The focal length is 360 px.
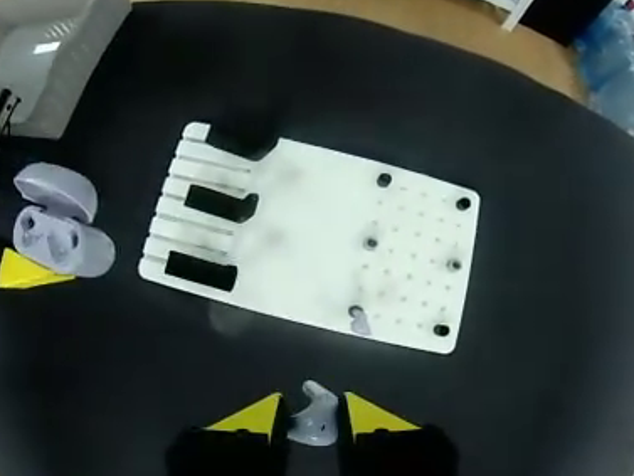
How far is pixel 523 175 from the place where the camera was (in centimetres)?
33.7

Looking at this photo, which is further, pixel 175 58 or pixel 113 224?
pixel 175 58

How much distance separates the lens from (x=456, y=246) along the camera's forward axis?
314mm

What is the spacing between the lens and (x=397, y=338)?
0.29 meters

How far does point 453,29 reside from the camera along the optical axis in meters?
1.29

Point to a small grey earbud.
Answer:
[311,412]

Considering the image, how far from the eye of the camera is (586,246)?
0.33 m

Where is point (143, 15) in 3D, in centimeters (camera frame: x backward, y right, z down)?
(-36.6, -23.0, -30.2)

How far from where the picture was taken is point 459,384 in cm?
29.3

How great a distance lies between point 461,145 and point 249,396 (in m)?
0.32

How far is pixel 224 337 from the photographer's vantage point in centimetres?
29.6

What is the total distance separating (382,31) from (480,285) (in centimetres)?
30.7

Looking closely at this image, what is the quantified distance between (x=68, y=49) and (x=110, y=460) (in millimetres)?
435

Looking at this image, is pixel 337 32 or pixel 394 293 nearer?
pixel 394 293

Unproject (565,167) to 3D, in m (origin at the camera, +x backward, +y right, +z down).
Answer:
(-0.343, 0.294, -0.092)

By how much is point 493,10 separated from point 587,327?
171.5 cm

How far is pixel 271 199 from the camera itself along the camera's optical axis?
0.31 metres
